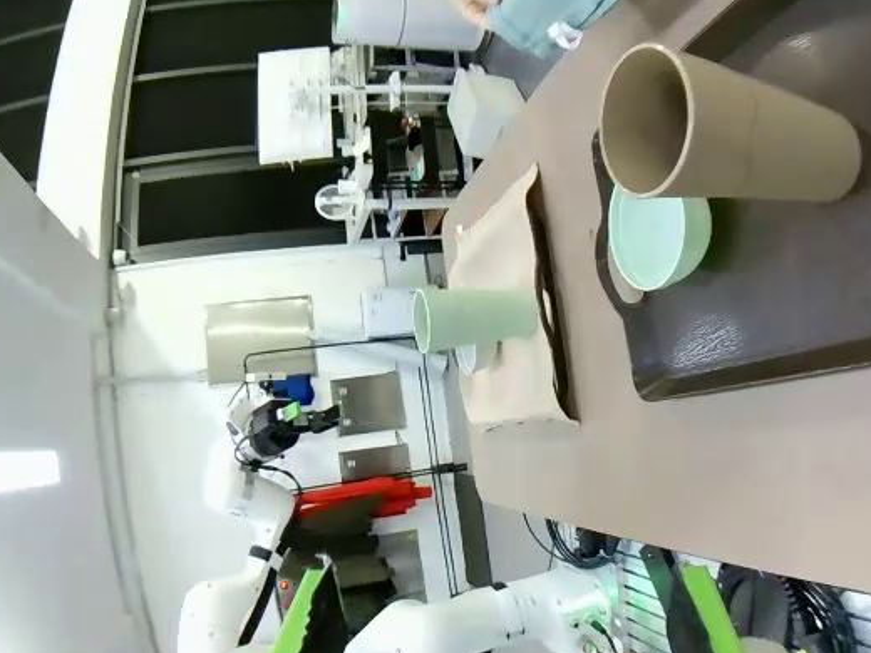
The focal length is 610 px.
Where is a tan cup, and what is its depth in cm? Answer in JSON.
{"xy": [692, 129], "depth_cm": 25.9}
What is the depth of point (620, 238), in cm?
52.7
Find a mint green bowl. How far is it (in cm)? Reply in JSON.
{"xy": [659, 235], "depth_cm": 49.4}
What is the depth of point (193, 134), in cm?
397.2
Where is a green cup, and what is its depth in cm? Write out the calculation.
Pixel: (453, 318)
Edge pixels: (475, 290), (475, 344)
Size in the image = 344 − 290 = 54 px
Real size ≈ 7.1 cm
Depth = focal length × real size / size in the image = 610 × 7.1 / 54 = 80.2 cm
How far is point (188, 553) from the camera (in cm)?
389.3
